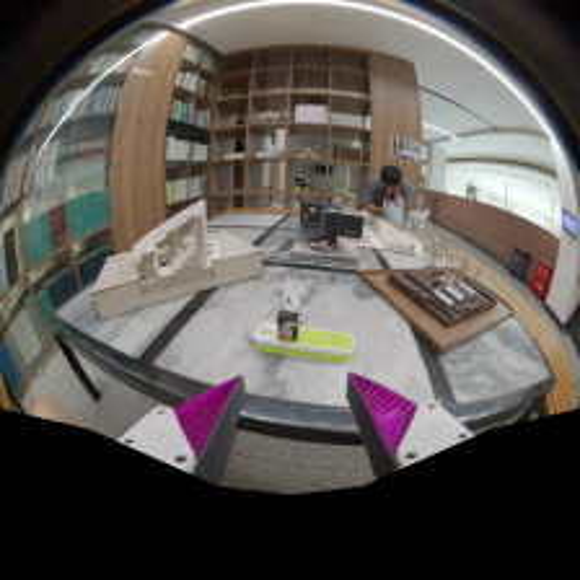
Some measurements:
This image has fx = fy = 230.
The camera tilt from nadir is 62 deg.
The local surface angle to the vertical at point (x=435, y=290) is 84 deg.
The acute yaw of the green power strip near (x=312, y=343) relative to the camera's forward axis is 82 deg.
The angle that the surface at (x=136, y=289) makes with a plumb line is 4 deg.
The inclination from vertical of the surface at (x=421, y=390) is 90 deg.
